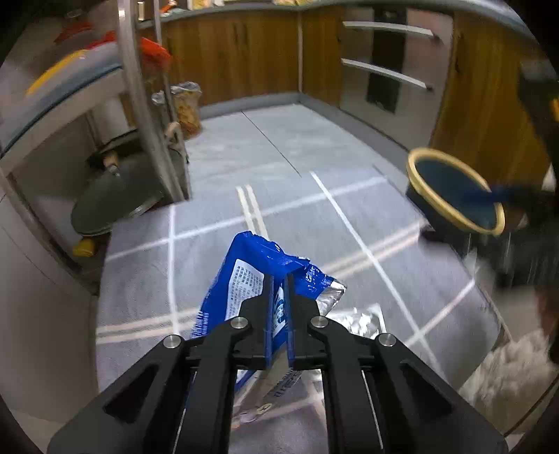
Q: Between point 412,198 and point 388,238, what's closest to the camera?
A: Point 388,238.
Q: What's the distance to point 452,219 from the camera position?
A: ~26.1 cm.
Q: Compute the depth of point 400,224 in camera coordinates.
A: ~28.9 cm.
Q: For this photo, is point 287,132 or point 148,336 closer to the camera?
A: Point 148,336.
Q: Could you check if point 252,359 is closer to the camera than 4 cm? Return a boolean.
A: False
